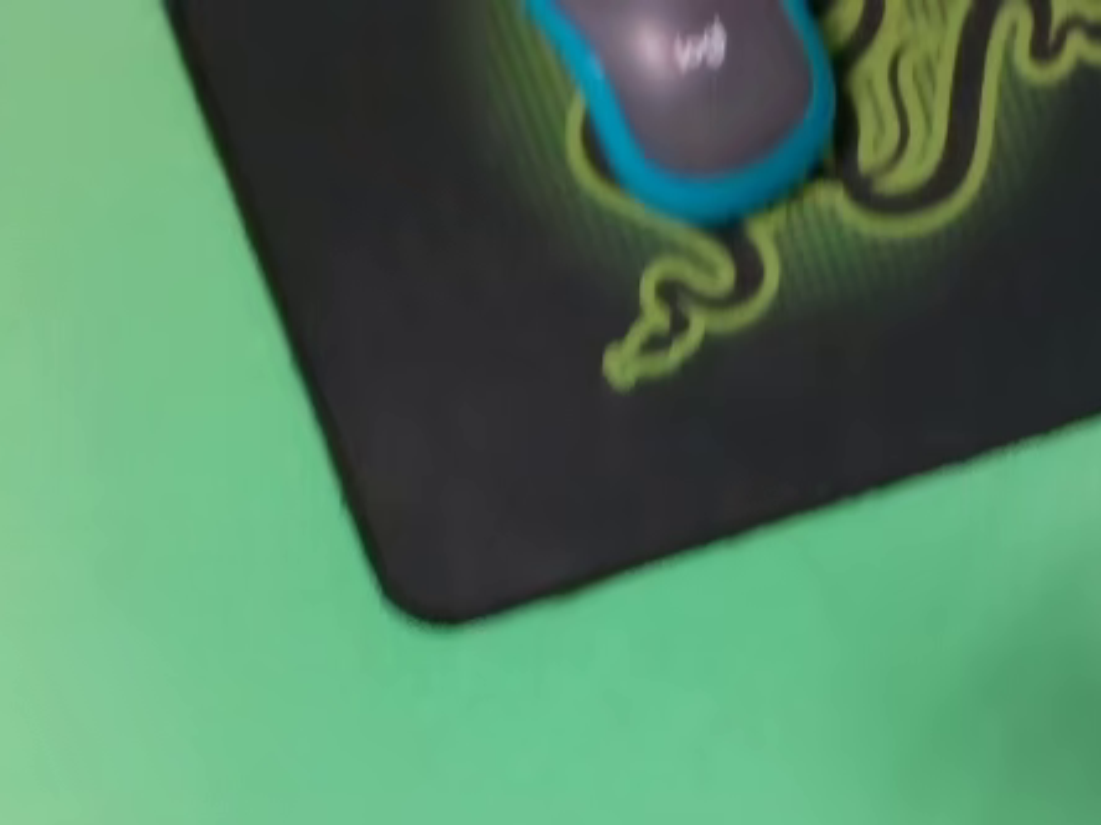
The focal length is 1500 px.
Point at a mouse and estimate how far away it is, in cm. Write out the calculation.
Pixel: (707, 92)
Opposite edges: (588, 112), (834, 112)
Apparent span = 834 - 588 = 246 px
Actual span ≈ 5.6 cm
Depth = focal length · actual span / apparent span = 1500 · 5.6 / 246 = 34.1 cm
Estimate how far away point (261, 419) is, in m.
0.37
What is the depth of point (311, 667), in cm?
37.8
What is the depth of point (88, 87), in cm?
36.4
